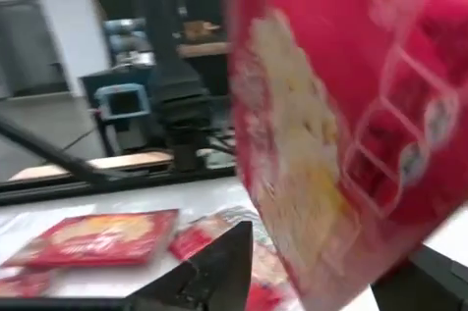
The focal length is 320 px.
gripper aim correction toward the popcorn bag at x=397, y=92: 0.01 m right and 0.05 m up
